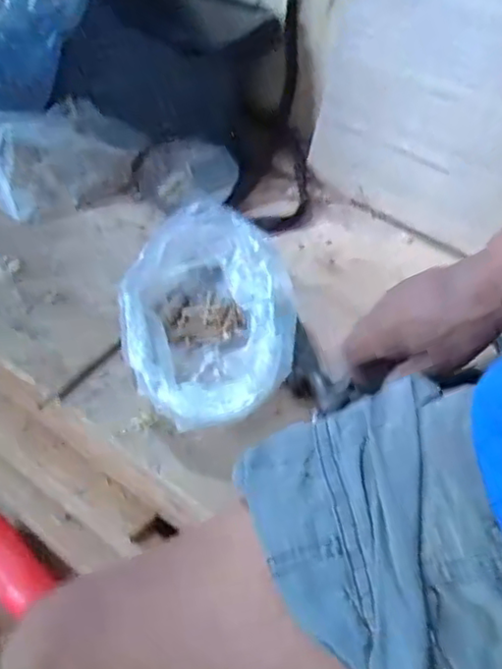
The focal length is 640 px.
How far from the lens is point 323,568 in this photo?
0.962 ft

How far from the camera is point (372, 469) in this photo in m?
0.32

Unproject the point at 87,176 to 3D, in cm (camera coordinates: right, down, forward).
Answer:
(-15.4, -14.7, 66.3)

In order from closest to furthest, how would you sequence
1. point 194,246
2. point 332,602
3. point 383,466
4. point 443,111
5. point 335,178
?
1. point 332,602
2. point 383,466
3. point 194,246
4. point 443,111
5. point 335,178

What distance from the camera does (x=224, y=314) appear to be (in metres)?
0.55

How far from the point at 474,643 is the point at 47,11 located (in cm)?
68.9

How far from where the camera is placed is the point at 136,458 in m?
0.46

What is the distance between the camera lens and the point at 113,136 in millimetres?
682

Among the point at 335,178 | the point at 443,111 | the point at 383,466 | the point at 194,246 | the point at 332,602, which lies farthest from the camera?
the point at 335,178

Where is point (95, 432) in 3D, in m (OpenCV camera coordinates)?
(-0.116, 0.076, 0.487)

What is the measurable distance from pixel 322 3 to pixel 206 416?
482mm

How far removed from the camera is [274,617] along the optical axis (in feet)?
0.99

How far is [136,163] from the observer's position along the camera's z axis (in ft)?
2.21

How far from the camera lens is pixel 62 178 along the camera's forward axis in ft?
2.16

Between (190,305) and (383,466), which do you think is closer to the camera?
(383,466)

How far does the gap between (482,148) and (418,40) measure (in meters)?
0.11

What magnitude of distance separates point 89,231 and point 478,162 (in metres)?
0.37

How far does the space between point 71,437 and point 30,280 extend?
16.0cm

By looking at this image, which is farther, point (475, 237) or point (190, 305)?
point (475, 237)

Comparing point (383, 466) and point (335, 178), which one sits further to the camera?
point (335, 178)

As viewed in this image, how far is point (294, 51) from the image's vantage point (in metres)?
0.72

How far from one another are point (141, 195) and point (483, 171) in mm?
327

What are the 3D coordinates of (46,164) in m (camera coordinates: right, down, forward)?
(-0.191, -0.156, 0.658)
